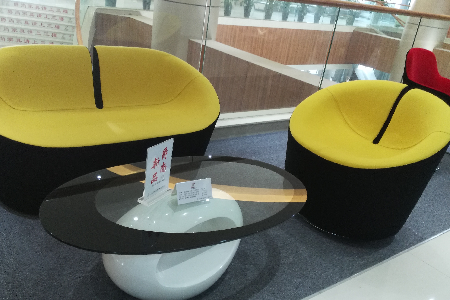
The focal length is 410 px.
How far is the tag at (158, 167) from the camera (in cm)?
147.2
